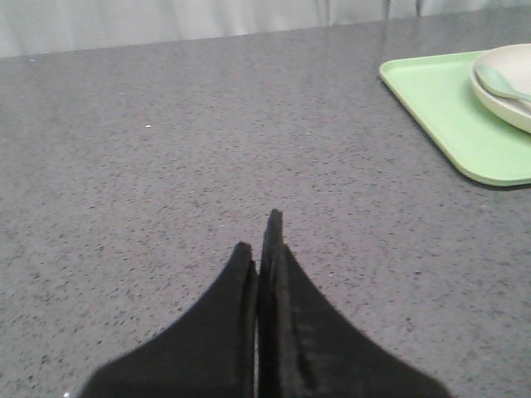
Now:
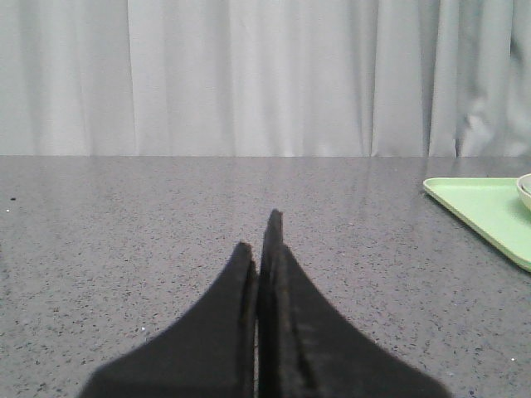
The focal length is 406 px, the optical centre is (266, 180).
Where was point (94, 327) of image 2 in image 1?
[77, 290]
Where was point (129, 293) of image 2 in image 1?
[102, 247]
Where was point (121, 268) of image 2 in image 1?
[88, 217]
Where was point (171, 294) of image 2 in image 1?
[142, 244]
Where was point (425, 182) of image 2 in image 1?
[381, 67]
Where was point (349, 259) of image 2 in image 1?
[307, 180]
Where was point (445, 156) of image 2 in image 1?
[405, 17]
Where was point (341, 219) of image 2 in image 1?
[298, 127]
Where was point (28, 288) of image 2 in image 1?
[3, 254]
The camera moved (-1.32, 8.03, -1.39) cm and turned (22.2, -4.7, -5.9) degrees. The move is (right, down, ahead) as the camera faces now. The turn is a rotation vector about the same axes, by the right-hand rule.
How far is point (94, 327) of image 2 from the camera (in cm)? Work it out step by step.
Match in image 1: (77, 290)
Lens distortion: small
Without the rotation = (77, 290) rotated by (-22.2, 4.7, 5.9) degrees = (64, 456)
Disparity in y = 456 − 327 = 129 px
Pixels from centre = 456 − 180 = 276 px
Depth = (focal length × move down − pixels from centre × move ahead) / disparity = (406 × 8.03 − 276 × (-1.39)) / 129 = (3260.18 − (-383.64)) / 129 = 3643.82 / 129 = 28.2 cm
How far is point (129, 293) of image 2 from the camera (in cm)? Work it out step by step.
Match in image 1: (102, 247)
Lens distortion: small
Without the rotation = (102, 247) rotated by (-22.2, 4.7, 5.9) degrees = (104, 405)
Disparity in y = 405 − 293 = 112 px
Pixels from centre = 405 − 180 = 225 px
Depth = (focal length × move down − pixels from centre × move ahead) / disparity = (406 × 8.03 − 225 × (-1.39)) / 112 = (3260.18 − (-312.75)) / 112 = 3572.93 / 112 = 31.9 cm
